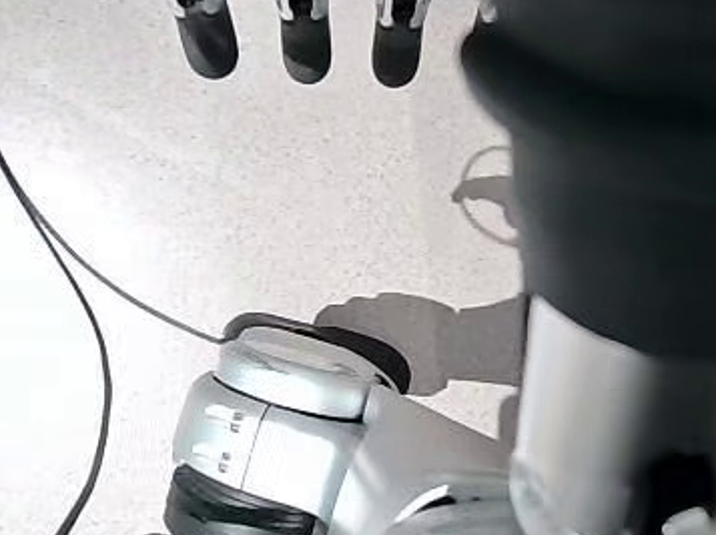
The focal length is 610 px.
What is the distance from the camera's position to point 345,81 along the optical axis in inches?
26.88

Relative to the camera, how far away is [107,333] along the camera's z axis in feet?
2.02

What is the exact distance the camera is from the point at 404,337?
26.57 inches

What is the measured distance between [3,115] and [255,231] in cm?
27.8

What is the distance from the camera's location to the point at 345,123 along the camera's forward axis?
680 millimetres

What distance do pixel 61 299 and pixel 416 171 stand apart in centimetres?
39.9

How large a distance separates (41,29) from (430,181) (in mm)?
441

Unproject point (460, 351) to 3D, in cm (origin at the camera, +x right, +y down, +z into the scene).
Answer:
(11.3, 9.2, 68.6)

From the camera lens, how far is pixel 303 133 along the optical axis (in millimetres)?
670

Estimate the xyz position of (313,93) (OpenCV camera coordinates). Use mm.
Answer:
(-49, -196, 675)

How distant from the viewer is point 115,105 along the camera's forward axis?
2.073ft

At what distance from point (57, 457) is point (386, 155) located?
460mm

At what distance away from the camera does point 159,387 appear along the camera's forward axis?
622 millimetres

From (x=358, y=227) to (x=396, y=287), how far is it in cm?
7.9

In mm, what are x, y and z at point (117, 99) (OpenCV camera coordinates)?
(-252, -177, 632)

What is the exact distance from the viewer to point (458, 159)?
0.70 meters

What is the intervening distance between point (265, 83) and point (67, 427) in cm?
41.0

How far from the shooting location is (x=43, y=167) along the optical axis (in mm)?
617
